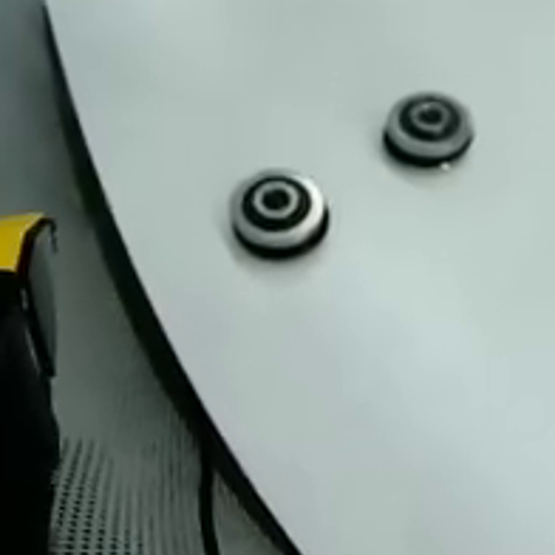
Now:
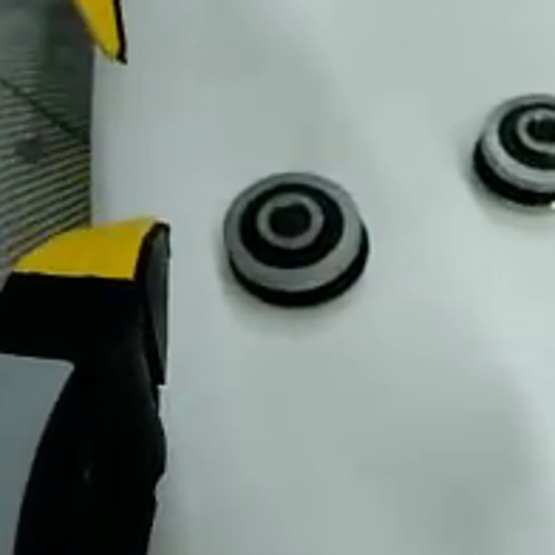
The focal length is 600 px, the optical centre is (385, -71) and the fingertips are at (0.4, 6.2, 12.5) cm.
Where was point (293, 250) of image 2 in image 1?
[281, 219]
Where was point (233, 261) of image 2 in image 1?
[238, 231]
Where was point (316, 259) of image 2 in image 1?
[296, 223]
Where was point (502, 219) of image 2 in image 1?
[412, 181]
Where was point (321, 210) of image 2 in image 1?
[295, 191]
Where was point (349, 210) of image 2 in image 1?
[312, 189]
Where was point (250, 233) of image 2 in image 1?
[250, 210]
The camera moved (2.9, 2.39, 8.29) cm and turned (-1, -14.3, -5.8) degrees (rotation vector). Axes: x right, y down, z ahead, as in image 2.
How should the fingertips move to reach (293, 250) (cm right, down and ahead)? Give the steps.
Same point in image 1: (281, 219)
Lens distortion: significant, but it mostly cancels in the depth
With the camera's turn undone = (281, 219) rotated by (1, 14.3, 5.8) degrees = (404, 197)
Shift in x = 404 − 293 = 111 px
Pixels from centre = 404 − 385 = 19 px
Depth = (focal length × move right − pixels from centre × move ahead) ÷ shift = (600 × 2.9 − 19 × 8.29) ÷ 111 = (1740 − 157.51) ÷ 111 = 1582.49 ÷ 111 = 14.3 cm
Right of the camera ≈ -2.4 cm
Down from the camera ≈ 8.6 cm
Offset = (right, down, depth) − fingertips = (-2.4, 8.6, 14.3) − (0.4, 6.2, 12.5) = (-2.8, 2.4, 1.8) cm
Between the fingers? no
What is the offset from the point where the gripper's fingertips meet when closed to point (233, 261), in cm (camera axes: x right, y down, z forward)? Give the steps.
Same point in image 1: (238, 231)
Lens distortion: significant, but it mostly cancels in the depth
With the camera's turn undone = (238, 231) rotated by (1, 14.3, 5.8) degrees = (363, 200)
Shift in x = 363 − 233 = 130 px
Pixels from centre = 363 − 385 = -22 px
Depth = (focal length × move right − pixels from centre × move ahead) ÷ shift = (600 × 2.9 − (-22) × 8.29) ÷ 130 = (1740 − (-182.38)) ÷ 130 = 1922.38 ÷ 130 = 14.8 cm
Right of the camera ≈ -4.3 cm
Down from the camera ≈ 9.4 cm
Offset = (right, down, depth) − fingertips = (-4.3, 9.4, 14.8) − (0.4, 6.2, 12.5) = (-4.7, 3.2, 2.3) cm
Between the fingers? no
